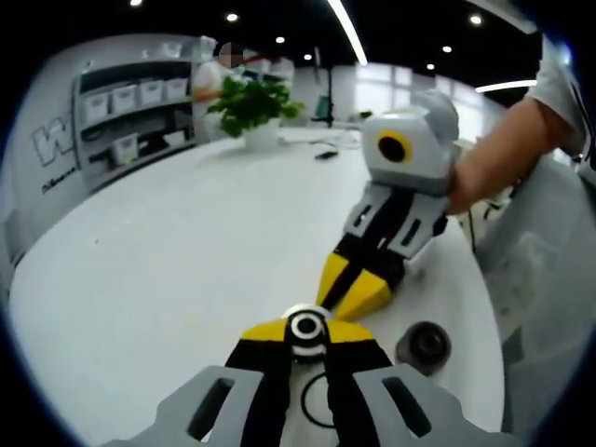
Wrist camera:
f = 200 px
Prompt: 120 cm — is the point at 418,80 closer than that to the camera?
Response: no

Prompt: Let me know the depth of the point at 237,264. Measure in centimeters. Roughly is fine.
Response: around 20 cm

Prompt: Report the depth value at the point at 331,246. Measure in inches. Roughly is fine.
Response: around 9 in

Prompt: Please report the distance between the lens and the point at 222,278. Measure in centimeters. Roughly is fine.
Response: around 18 cm

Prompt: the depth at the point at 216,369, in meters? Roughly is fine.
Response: around 0.05 m

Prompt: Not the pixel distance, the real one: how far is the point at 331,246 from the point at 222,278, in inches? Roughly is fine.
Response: around 5 in

